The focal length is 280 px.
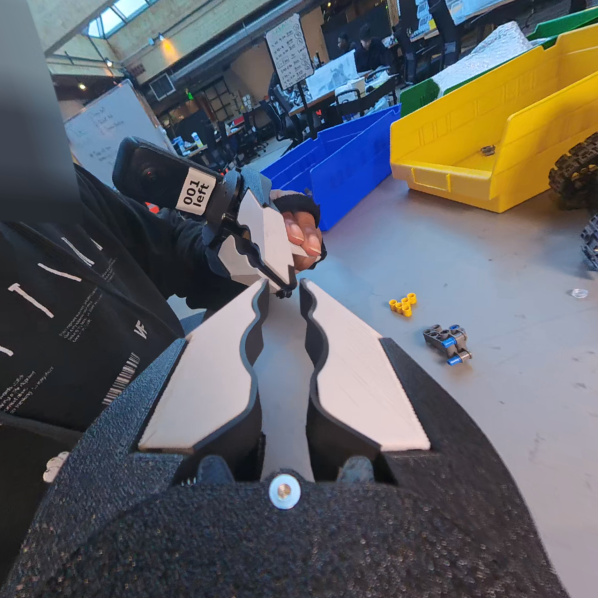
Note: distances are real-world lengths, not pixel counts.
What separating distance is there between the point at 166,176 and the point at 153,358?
16.8cm

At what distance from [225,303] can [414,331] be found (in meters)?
0.268

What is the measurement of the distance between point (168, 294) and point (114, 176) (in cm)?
25.8

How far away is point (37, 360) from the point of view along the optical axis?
19.0 centimetres

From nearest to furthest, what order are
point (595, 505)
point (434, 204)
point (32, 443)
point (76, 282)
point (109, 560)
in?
point (109, 560), point (595, 505), point (32, 443), point (76, 282), point (434, 204)

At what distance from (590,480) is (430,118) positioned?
48.5 centimetres

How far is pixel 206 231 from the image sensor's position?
0.270m

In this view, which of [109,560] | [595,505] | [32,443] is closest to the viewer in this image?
[109,560]

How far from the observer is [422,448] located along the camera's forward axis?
0.206 feet

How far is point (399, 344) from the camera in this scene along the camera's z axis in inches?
9.71

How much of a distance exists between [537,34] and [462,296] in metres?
0.707

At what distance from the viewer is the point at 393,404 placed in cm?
7.2

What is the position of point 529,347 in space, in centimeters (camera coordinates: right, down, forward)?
(16.1, 3.5, 20.3)

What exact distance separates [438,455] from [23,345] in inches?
10.08

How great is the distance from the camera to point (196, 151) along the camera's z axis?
420.2 cm

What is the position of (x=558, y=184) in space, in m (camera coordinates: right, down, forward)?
(0.253, -0.111, 0.291)

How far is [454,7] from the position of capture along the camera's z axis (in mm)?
3273

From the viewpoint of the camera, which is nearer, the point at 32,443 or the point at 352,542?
the point at 352,542

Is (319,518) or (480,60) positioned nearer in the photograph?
(319,518)

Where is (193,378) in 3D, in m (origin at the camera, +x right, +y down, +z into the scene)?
(-0.030, 0.023, 0.077)

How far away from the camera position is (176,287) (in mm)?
446

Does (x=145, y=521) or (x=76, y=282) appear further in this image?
(x=76, y=282)

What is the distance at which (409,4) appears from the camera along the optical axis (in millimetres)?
4781
